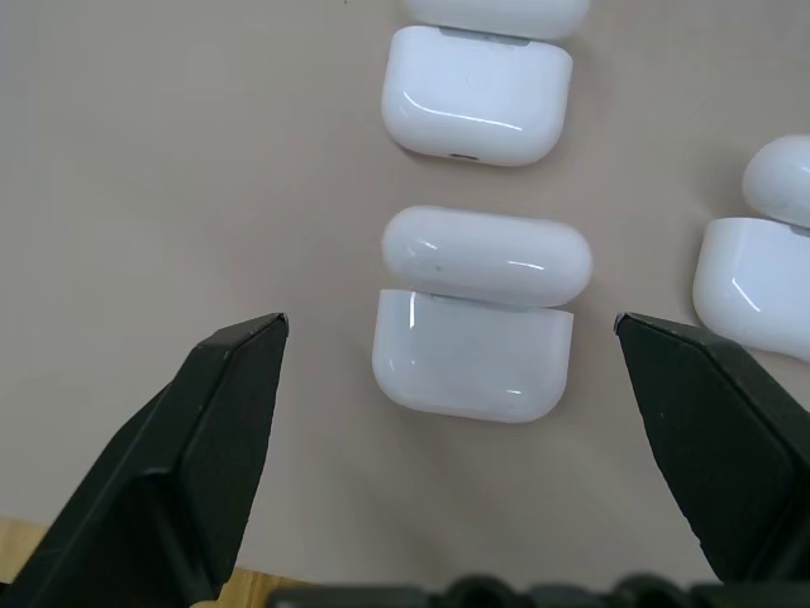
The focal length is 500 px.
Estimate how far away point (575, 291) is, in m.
0.108
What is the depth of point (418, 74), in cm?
11.8
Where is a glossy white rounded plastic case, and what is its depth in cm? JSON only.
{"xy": [468, 95], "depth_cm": 11.7}
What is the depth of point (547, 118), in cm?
12.1
